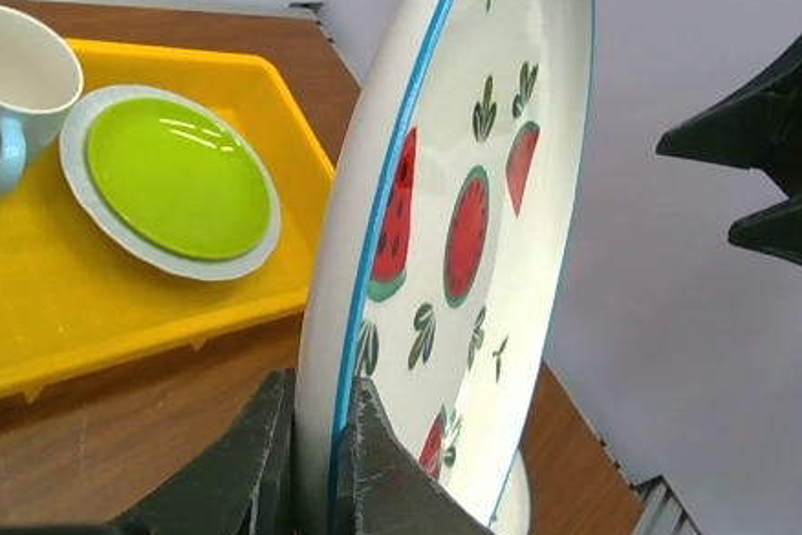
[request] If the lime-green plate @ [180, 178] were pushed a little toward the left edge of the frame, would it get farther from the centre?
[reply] yes
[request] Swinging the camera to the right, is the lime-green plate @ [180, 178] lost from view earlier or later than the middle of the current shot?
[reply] earlier
